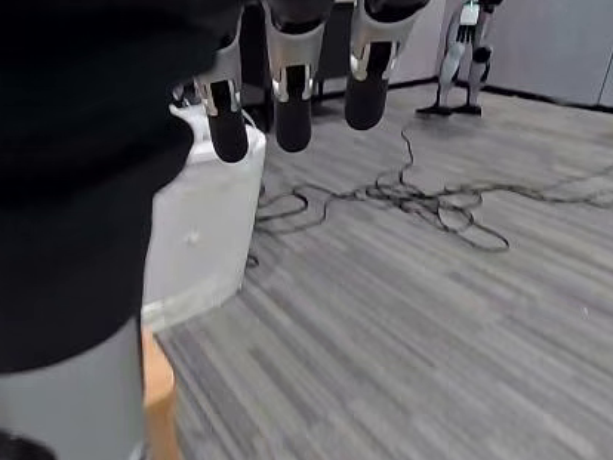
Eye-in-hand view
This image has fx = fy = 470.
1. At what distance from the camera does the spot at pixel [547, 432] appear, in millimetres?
Approximately 814 mm.
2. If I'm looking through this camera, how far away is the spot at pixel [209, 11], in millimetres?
Approximately 62 mm.
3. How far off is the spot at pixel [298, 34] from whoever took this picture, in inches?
Approximately 6.0 in.
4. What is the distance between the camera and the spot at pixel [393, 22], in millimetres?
Approximately 135 mm.
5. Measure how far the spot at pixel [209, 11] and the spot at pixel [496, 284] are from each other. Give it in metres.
Approximately 1.092 m.
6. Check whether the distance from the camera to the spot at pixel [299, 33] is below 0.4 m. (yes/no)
Yes.
